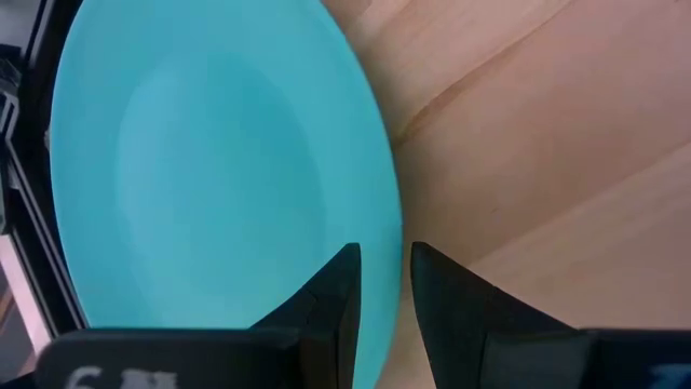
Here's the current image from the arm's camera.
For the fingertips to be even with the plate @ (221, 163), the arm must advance 7 cm.
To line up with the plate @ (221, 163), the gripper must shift left.
